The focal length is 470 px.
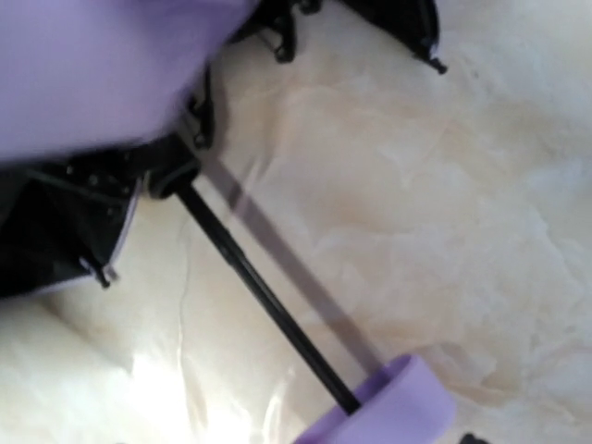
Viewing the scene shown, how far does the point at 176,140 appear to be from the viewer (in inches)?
5.97

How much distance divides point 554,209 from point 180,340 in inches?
5.69

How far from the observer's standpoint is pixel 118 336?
0.170 m

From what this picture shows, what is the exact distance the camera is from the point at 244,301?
0.166 m

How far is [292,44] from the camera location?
0.506ft

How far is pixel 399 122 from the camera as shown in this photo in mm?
167

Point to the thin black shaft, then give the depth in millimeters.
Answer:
[249, 273], 148 millimeters

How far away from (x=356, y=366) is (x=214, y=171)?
8.7cm

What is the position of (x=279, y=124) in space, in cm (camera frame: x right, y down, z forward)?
(-0.4, -3.6, 17.2)

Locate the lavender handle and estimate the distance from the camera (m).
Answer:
(393, 407), 0.132 m

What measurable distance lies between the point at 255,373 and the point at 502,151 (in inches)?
4.72

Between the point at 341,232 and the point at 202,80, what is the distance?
0.078m

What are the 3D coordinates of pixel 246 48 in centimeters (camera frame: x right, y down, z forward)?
(-1.7, -6.7, 17.6)

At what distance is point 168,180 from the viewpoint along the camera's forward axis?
5.76 inches

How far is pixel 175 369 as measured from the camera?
166 millimetres

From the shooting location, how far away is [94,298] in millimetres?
172
